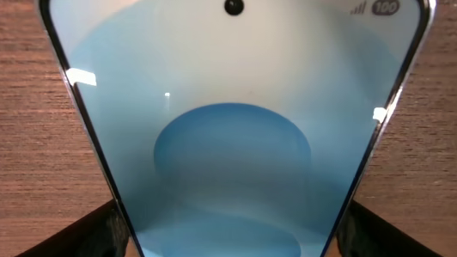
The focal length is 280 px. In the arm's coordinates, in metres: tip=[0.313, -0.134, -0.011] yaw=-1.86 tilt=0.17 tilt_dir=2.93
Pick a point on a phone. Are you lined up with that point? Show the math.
Phone: pixel (234, 69)
Spot straight below the gripper: (235, 211)
Error right in the image ≈ 0.000 m
Error up in the image ≈ 0.056 m
Image right, in the arm's axes = (cos(yaw), sin(yaw)) = (cos(-1.86), sin(-1.86)) = (-0.285, -0.958)
Image up, in the arm's axes = (-sin(yaw), cos(yaw)) = (0.958, -0.285)
Move = error right × image right + error up × image up = 0.000 × (-0.285, -0.958) + 0.056 × (0.958, -0.285) = (0.054, -0.016) m
Goal = tip + move = (0.313, -0.134) + (0.054, -0.016) = (0.367, -0.150) m
Length of the move = √(0.054² + (-0.016)²) = 0.056 m
Lined up (within 0.02 m)? 0.056 ≥ 0.02, so no
